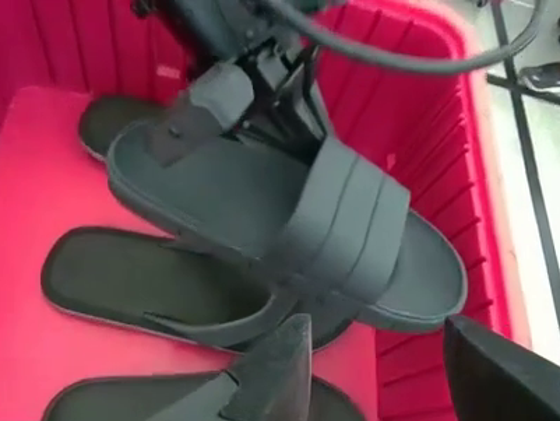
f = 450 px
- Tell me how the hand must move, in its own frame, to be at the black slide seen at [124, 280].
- Left 7.8in, down 4.2in, forward 10.8in.
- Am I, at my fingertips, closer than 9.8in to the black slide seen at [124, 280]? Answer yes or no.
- No.
